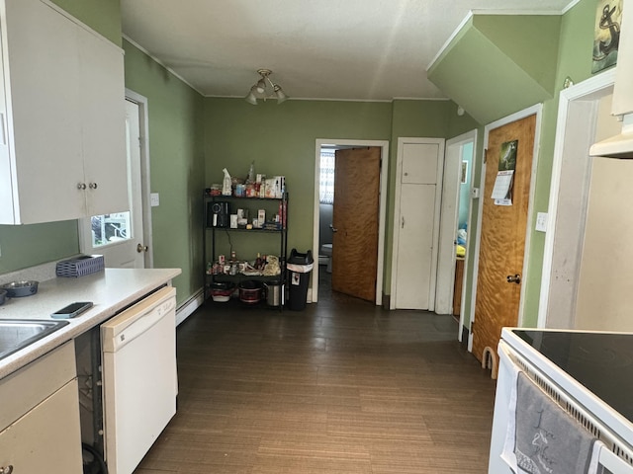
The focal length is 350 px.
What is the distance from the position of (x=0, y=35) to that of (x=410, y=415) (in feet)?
9.12

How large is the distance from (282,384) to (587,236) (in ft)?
7.54

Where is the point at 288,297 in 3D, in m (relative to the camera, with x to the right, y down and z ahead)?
(-0.34, 0.74, 4.30)

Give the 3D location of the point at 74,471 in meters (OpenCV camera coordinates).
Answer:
(-0.90, 0.87, 1.31)

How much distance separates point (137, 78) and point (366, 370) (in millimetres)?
2944

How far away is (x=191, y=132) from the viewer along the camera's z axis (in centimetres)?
389

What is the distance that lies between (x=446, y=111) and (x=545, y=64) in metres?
1.93

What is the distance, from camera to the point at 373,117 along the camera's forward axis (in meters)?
4.22

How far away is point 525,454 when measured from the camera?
1.11 m

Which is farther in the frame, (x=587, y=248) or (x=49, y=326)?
(x=587, y=248)

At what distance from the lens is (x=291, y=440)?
79.2 inches

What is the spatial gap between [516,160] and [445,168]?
1545 mm

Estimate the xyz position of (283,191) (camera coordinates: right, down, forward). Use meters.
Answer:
(-0.38, -0.53, 4.02)

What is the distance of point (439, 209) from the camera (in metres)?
4.11

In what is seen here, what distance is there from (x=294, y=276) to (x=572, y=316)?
8.73 feet

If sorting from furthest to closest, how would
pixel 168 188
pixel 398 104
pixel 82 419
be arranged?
pixel 398 104, pixel 168 188, pixel 82 419

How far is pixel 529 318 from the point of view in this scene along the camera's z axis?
2320mm

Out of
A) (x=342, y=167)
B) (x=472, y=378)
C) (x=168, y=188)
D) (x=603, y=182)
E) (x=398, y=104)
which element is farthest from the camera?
(x=342, y=167)

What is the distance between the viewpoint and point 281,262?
13.6 feet

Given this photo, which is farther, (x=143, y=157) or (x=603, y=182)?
(x=143, y=157)

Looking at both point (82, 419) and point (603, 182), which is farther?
point (603, 182)

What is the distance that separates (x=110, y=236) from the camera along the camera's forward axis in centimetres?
256

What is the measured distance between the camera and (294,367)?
283cm
